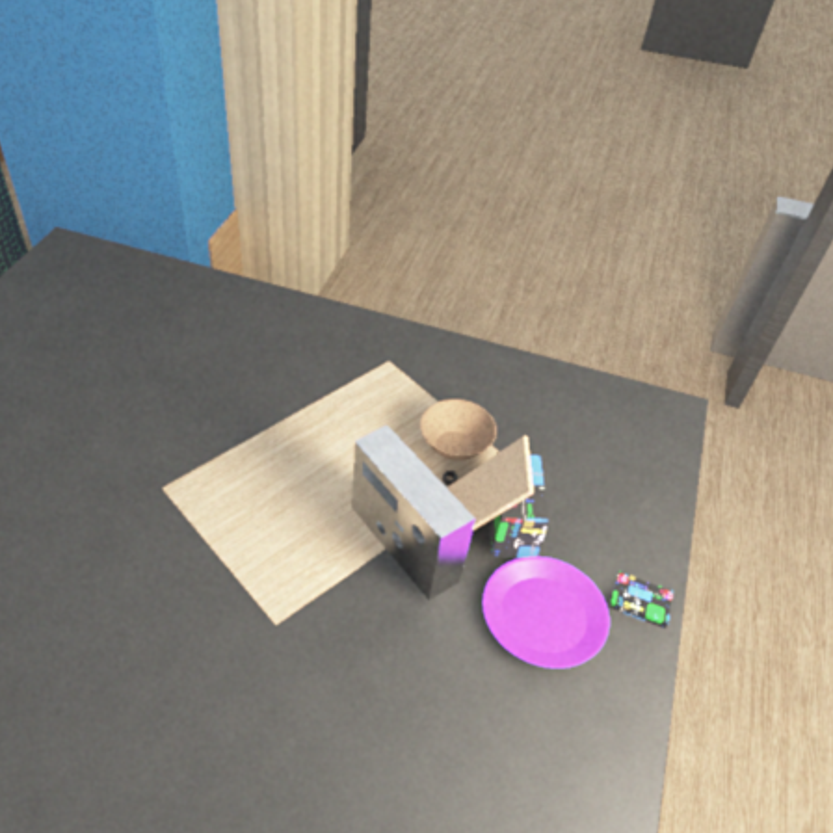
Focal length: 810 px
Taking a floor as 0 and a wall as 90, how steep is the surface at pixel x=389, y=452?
0 deg.
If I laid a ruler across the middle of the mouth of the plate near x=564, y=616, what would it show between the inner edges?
0.147 m.
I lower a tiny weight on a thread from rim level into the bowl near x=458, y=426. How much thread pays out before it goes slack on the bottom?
0.039 m.
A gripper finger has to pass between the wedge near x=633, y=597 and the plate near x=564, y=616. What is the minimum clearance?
0.010 m.
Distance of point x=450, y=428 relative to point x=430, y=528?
0.299 m.
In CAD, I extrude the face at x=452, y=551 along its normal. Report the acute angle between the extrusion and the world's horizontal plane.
0 deg.
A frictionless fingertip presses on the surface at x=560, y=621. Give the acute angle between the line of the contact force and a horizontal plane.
90 deg.
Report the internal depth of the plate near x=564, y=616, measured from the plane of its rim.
0.011 m.
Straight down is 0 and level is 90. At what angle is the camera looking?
44 deg.
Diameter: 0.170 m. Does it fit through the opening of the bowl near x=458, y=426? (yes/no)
No.
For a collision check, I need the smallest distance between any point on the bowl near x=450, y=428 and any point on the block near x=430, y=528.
0.085 m.
